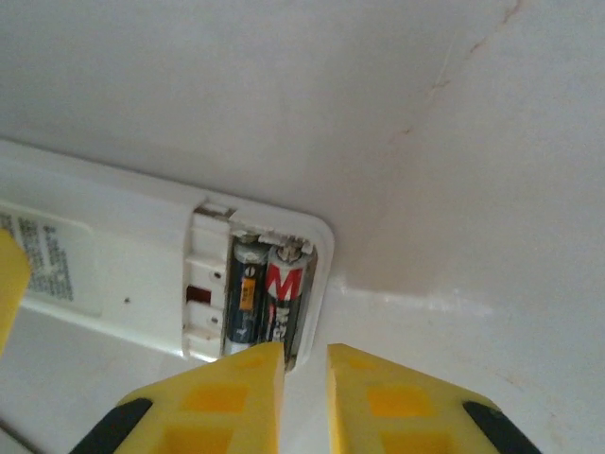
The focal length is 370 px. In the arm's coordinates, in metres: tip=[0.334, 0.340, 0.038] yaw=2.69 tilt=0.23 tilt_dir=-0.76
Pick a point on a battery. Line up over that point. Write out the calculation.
Battery: pixel (249, 264)
Going straight down, the gripper lands at: (315, 327)
Gap right in the image ≈ -0.017 m
Gap up in the image ≈ 0.021 m
Image right, in the arm's axes = (cos(yaw), sin(yaw)) = (cos(2.69), sin(2.69)) = (-0.900, 0.436)
Image up, in the arm's axes = (-sin(yaw), cos(yaw)) = (-0.436, -0.900)
Move = gap right × image right + gap up × image up = -0.017 × (-0.900, 0.436) + 0.021 × (-0.436, -0.900) = (0.006, -0.026) m
New position = tip + move = (0.334, 0.340) + (0.006, -0.026) = (0.340, 0.314) m
Distance to move = √(0.006² + (-0.026)²) = 0.027 m
Lined up before moving (within 0.02 m)? 0.027 ≥ 0.02, so no
